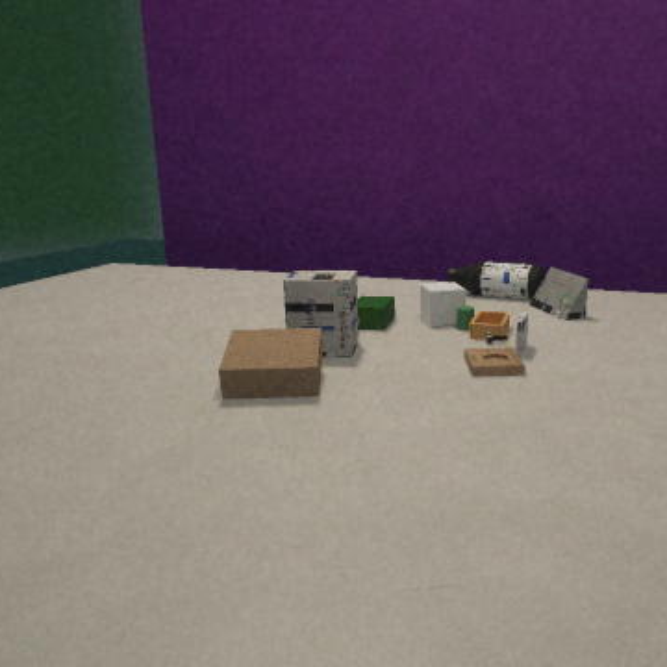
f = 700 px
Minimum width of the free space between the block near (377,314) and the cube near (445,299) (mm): 36
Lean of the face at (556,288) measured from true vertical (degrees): 31
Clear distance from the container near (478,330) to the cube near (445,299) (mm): 17
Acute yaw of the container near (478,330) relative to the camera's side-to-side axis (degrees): 69
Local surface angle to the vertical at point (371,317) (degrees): 1
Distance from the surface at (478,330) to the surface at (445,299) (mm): 83
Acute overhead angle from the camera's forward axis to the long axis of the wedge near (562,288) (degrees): 11
